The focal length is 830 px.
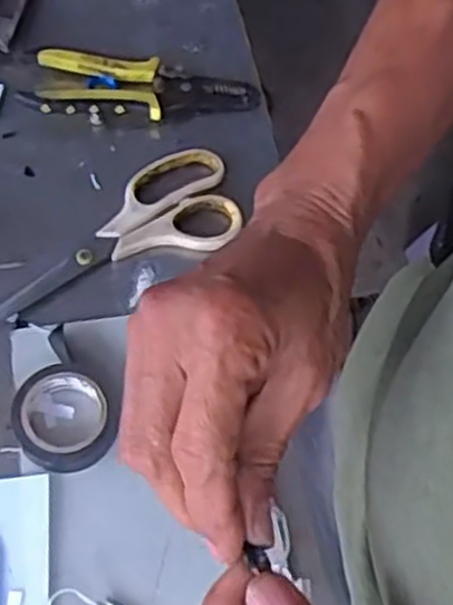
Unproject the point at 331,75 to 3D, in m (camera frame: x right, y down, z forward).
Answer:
(0.211, -0.458, 1.671)

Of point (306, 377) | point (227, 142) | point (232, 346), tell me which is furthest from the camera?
point (227, 142)

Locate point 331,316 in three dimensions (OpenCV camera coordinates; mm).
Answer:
(39, 5, 314)

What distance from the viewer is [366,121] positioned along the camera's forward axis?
0.340 metres

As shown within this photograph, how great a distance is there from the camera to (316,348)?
0.304 metres

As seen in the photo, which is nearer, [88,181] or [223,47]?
[88,181]

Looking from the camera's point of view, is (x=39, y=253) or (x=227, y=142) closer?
(x=39, y=253)

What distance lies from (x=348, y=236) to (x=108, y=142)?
315 millimetres

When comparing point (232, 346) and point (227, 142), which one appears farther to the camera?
point (227, 142)

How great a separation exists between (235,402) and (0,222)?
32.6 centimetres

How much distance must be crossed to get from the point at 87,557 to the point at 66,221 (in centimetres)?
22.3

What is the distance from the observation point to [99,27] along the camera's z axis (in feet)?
2.084

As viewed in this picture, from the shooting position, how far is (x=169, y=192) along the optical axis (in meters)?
0.566

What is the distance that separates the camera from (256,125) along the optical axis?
610mm

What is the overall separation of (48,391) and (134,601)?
12.8cm

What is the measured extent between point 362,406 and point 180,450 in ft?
0.493

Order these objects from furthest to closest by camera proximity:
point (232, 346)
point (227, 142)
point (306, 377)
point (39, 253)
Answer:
1. point (227, 142)
2. point (39, 253)
3. point (306, 377)
4. point (232, 346)

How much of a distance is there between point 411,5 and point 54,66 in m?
0.328

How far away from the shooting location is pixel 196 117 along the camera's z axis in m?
0.609

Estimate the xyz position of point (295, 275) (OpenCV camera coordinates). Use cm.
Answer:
(2.5, -1.0, 30.5)

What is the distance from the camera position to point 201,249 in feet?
1.813

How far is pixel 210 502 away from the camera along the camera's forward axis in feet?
0.937

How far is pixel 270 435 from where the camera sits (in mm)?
304
